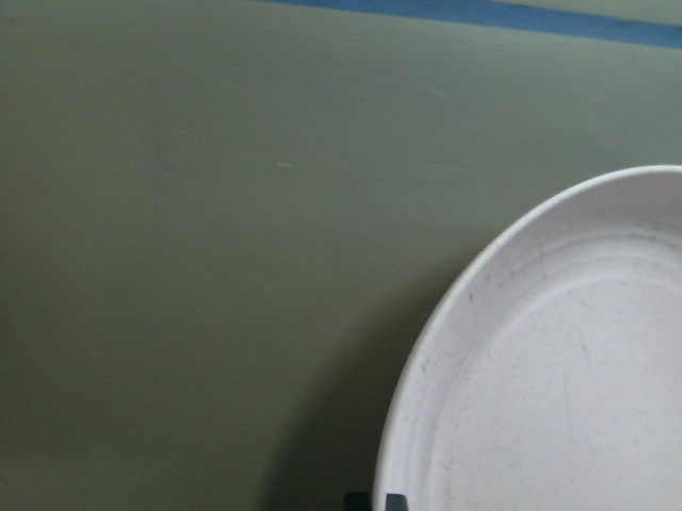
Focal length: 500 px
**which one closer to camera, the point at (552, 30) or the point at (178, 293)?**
point at (178, 293)

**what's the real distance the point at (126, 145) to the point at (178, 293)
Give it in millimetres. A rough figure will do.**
52

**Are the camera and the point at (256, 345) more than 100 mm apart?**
Yes

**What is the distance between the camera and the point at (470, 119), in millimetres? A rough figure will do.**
188

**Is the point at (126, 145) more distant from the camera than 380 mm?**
No

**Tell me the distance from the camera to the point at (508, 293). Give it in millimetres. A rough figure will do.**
176

